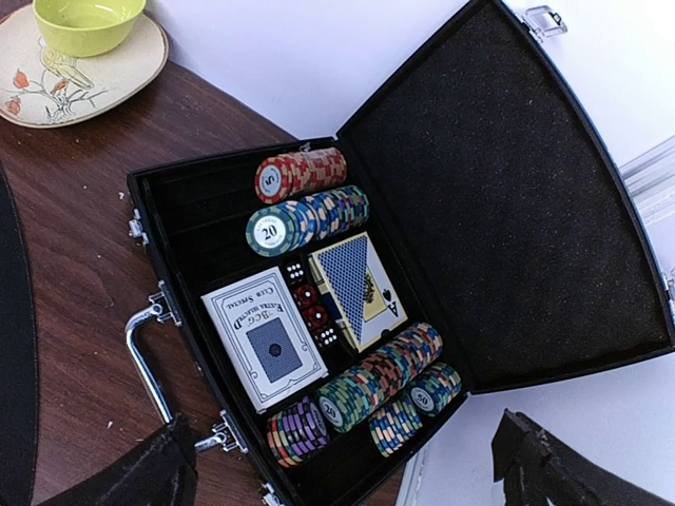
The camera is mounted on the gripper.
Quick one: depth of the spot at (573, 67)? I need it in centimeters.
23.0 cm.
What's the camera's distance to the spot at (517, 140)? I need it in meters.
0.237 m.
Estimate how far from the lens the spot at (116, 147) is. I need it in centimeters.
25.6 cm.
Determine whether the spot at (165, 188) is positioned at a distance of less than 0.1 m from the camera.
No.
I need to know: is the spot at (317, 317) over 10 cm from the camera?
Yes.
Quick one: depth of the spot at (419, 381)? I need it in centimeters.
29.5 cm.
